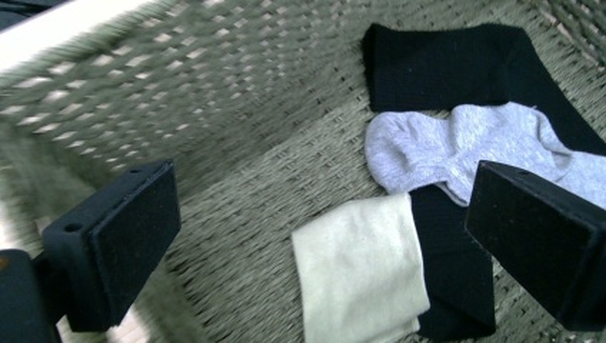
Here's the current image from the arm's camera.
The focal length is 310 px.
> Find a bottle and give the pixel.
Not found
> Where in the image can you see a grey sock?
(459, 147)
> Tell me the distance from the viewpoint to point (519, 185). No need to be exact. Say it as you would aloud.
Eight centimetres
